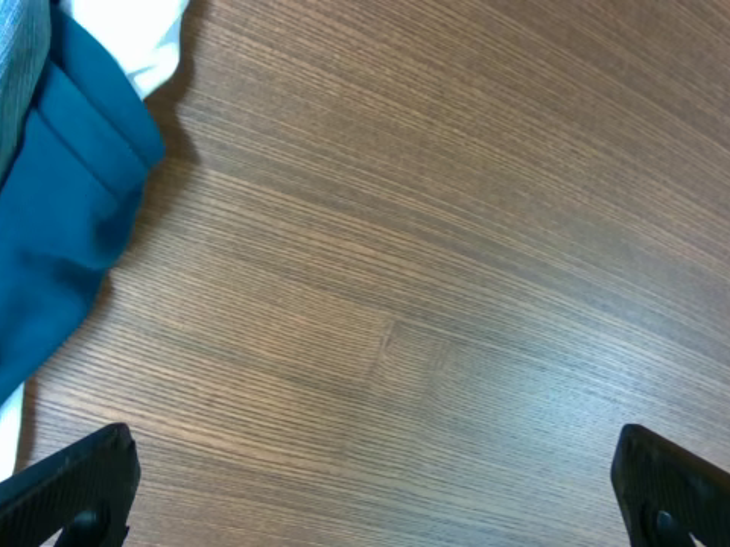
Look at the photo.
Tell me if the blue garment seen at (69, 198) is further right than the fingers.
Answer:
no
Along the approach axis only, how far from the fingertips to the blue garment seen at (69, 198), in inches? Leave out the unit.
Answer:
4.4
